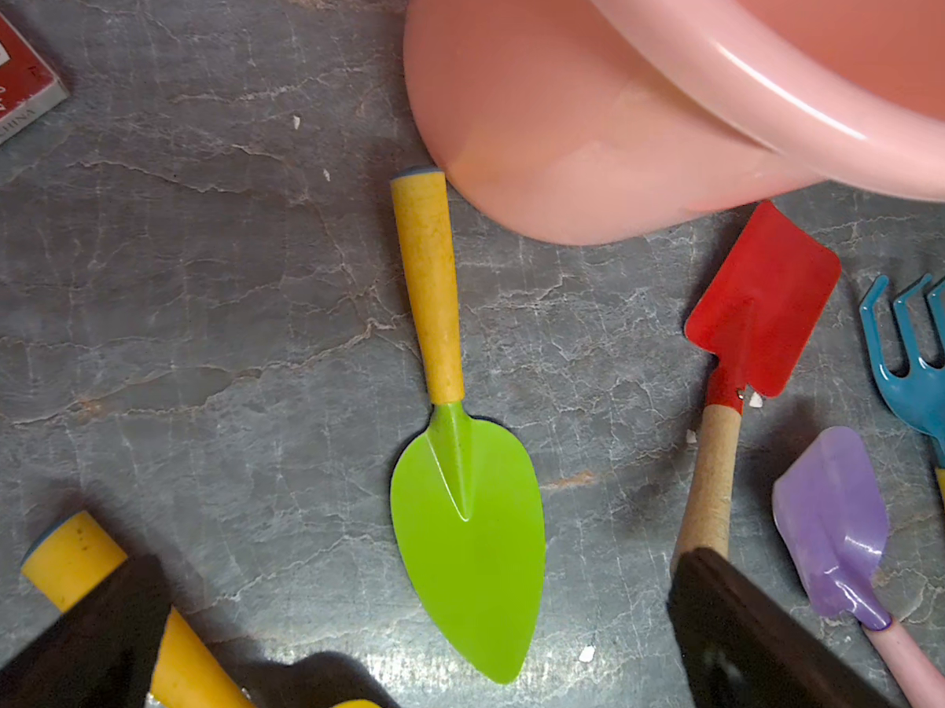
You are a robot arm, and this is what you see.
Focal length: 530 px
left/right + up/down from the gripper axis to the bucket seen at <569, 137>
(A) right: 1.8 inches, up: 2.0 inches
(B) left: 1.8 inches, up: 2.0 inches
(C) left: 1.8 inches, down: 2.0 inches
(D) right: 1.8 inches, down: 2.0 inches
A
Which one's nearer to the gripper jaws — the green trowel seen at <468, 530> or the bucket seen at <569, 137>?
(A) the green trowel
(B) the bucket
B
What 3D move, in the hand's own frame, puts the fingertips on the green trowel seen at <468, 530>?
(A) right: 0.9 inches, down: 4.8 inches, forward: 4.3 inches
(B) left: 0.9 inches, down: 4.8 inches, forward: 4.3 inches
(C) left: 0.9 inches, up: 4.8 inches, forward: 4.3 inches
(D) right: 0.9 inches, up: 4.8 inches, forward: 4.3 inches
A
